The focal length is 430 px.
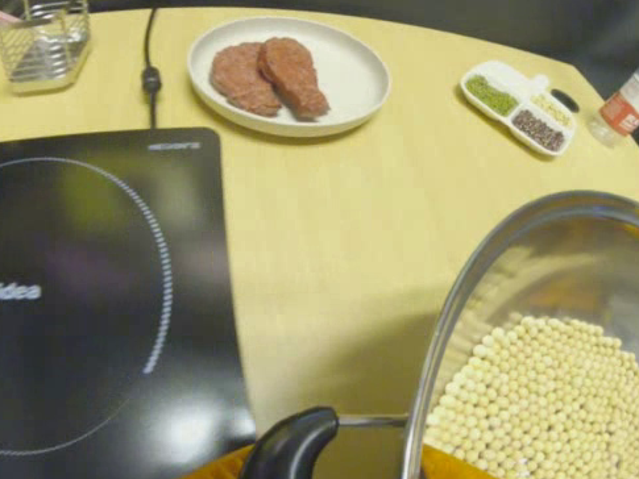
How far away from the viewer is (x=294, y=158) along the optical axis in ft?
0.929

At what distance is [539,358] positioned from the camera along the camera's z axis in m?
0.192

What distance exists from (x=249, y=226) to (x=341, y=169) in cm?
8.4

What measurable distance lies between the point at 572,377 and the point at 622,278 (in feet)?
0.245

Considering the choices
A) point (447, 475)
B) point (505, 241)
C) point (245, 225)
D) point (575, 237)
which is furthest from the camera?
point (245, 225)

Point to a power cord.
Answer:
(149,73)

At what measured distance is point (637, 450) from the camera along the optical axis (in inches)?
6.53

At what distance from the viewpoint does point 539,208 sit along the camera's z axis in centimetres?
15.9

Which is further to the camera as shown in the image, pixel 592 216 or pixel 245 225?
pixel 245 225

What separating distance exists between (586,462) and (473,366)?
0.317 feet

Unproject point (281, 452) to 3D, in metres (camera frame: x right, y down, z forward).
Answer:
(-0.011, 0.065, 0.100)

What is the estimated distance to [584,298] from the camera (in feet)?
0.685

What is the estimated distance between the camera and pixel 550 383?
0.603 ft

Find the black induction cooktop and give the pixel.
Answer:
(37,294)

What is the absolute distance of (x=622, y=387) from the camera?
0.189 meters

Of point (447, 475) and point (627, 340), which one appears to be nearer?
point (447, 475)

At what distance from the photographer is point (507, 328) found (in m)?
0.198

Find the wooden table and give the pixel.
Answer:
[327, 215]

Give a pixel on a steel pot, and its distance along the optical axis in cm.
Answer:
(630,267), 19.9 cm

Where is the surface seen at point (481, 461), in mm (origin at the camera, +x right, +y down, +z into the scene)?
(72, 113, 155)

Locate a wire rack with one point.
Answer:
(42,37)

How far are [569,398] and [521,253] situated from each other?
0.322ft
